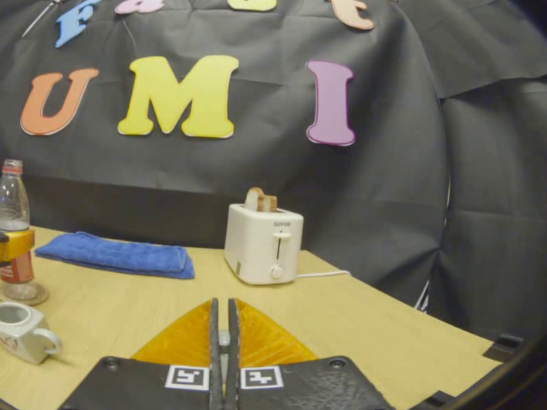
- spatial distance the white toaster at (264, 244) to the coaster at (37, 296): 41.1 cm.
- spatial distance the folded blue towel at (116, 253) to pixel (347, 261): 62.1 cm.
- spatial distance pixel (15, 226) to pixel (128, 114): 54.6 cm.
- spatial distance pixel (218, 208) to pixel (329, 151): 35.7 cm.
